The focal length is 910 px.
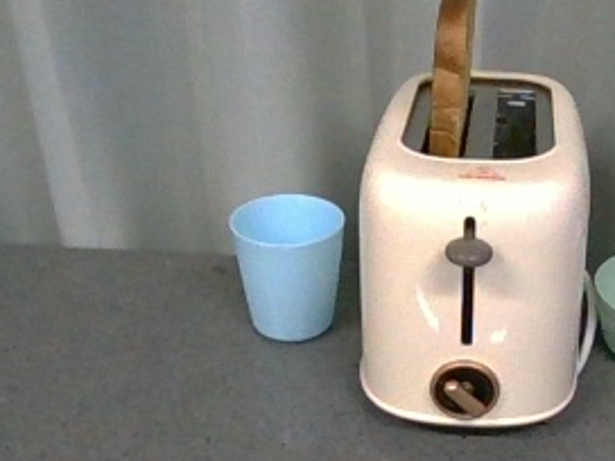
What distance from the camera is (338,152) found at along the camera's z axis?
2.416ft

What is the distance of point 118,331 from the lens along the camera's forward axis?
67.4 centimetres

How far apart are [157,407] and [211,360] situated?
0.06 meters

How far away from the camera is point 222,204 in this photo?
755 millimetres

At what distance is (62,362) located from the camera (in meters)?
0.64

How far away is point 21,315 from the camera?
2.298 ft

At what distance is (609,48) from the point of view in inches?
25.99

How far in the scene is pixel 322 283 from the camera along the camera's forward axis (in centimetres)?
63.0

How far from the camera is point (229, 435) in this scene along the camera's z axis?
0.56m

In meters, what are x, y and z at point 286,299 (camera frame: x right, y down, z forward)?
(-0.013, 0.048, 0.627)

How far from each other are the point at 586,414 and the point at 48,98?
0.46m

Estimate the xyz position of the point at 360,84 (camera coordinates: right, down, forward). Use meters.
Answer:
(0.043, -0.112, 0.719)

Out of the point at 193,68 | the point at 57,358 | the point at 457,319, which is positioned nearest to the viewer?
the point at 457,319

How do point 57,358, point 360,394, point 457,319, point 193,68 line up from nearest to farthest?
point 457,319, point 360,394, point 57,358, point 193,68

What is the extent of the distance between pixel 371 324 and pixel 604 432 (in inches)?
6.42

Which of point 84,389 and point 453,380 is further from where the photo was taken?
point 84,389

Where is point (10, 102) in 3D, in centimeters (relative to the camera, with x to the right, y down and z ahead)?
(-22.9, -9.8, 76.8)

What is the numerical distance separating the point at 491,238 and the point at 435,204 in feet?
0.11

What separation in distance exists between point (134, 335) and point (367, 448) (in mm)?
211

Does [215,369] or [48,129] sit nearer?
[215,369]

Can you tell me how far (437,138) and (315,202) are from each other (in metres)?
0.16

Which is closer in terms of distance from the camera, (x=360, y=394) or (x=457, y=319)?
(x=457, y=319)

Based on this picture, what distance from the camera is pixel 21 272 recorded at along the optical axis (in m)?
0.76
